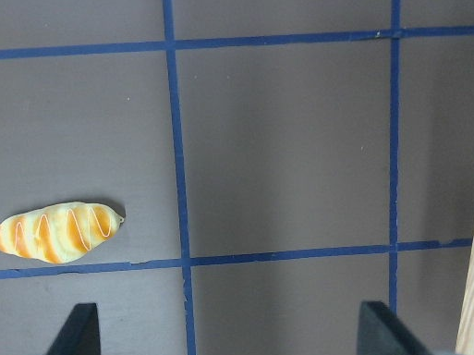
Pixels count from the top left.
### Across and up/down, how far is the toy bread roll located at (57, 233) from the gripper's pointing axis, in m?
left by 0.162 m and down by 0.050 m

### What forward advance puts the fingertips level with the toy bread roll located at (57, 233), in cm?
roughly 27.8 cm

